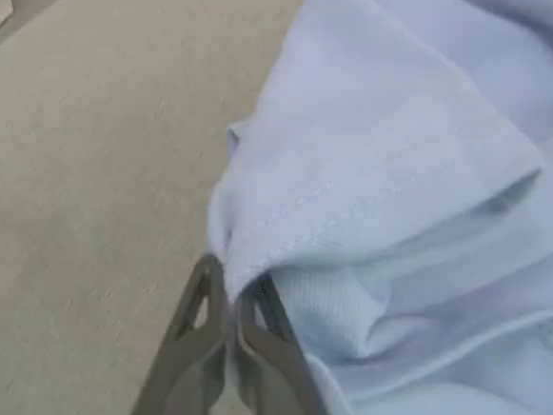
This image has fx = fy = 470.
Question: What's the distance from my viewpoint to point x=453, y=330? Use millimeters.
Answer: It's 151 mm away.

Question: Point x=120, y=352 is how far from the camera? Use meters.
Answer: Looks like 0.226 m.

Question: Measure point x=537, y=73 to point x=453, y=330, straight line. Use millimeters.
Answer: ~115 mm

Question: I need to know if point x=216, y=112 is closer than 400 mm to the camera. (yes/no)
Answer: Yes.

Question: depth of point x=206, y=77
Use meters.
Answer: That's 0.319 m.

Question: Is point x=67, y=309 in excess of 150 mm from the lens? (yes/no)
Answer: Yes.

